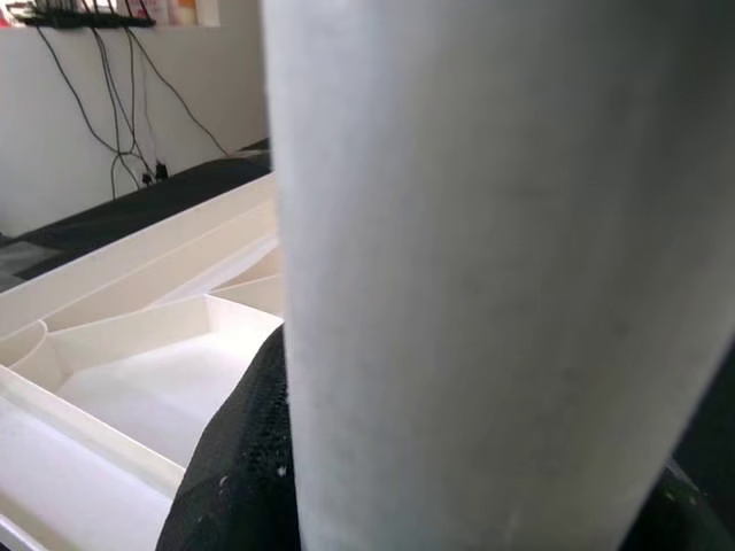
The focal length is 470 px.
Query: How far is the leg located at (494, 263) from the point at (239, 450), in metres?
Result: Estimated: 0.044 m.
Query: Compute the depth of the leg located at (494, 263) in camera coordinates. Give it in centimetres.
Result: About 4.7 cm from the camera.
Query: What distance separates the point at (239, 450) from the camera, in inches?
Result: Somewhere near 2.5 in.
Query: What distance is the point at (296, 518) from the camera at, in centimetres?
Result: Around 6.5 cm.
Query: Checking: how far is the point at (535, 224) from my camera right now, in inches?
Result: I'd estimate 1.8 in.
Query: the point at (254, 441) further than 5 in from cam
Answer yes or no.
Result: no
